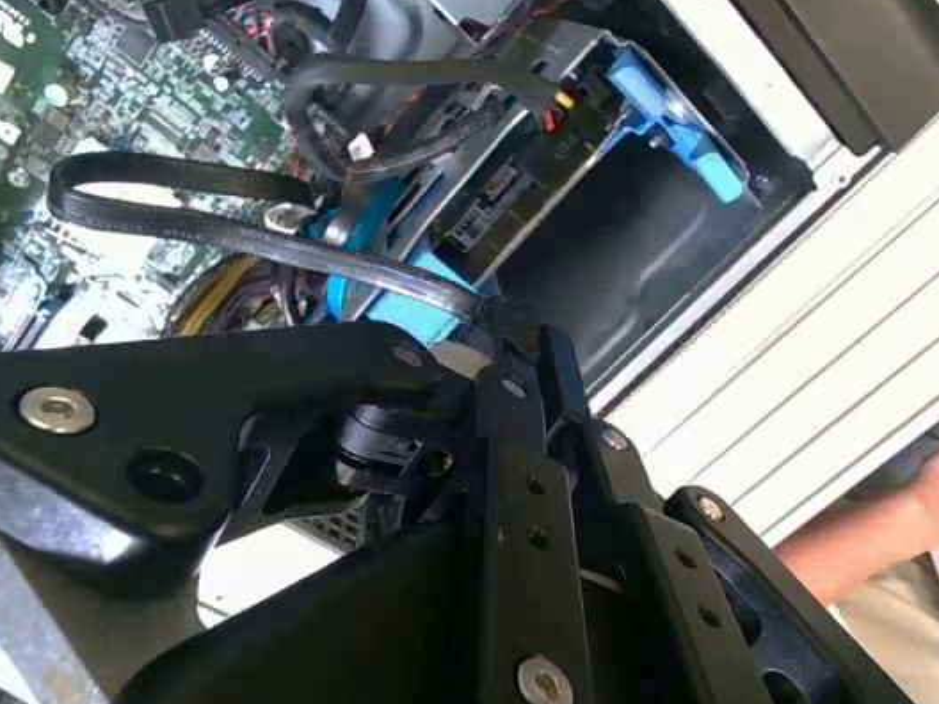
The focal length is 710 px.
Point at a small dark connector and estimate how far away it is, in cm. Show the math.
Pixel: (175, 16)
Endpoints: (149, 26), (200, 9)
Size in the image = sqrt((200 - 149)**2 + (26 - 9)**2) = 54 px
Physical size ~ 1.9 cm
Depth = focal length * physical size / size in the image = 710 * 1.9 / 54 = 25.0 cm
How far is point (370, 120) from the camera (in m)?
0.31
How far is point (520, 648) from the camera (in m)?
0.07
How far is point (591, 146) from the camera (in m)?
0.19
